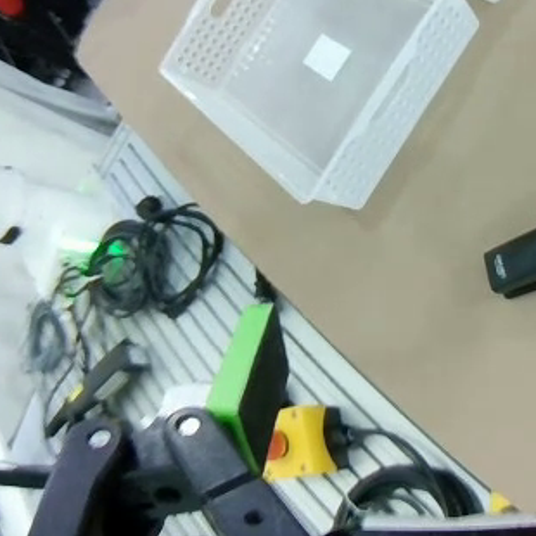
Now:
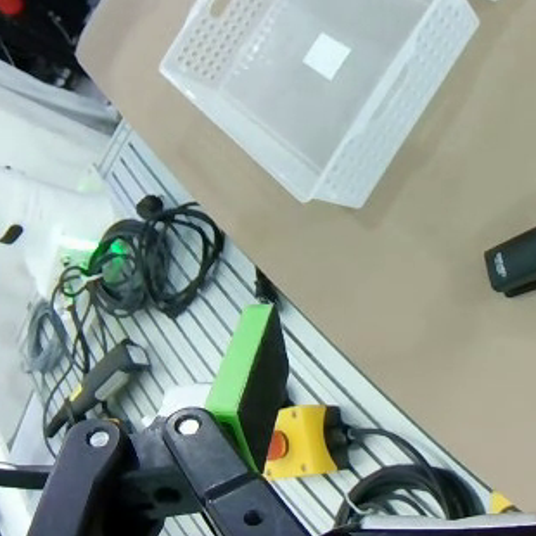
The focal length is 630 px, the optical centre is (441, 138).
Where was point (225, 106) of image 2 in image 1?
[226, 107]
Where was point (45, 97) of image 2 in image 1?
[45, 98]
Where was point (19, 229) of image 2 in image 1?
[19, 230]
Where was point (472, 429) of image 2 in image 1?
[472, 430]
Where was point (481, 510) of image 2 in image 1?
[480, 510]
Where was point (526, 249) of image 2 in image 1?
[526, 251]
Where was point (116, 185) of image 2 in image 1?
[116, 186]
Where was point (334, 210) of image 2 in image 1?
[334, 211]
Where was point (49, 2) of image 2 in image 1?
[49, 3]
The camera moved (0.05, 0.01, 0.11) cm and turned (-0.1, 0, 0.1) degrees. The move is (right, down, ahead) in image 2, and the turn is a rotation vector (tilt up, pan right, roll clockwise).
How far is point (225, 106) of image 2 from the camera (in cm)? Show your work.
Same point in image 1: (226, 107)
Lens distortion: too large to triangulate
Depth ≈ 61.6 cm
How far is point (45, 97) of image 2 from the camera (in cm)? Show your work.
Same point in image 1: (45, 98)
Lens distortion: too large to triangulate
Depth ≈ 210.7 cm
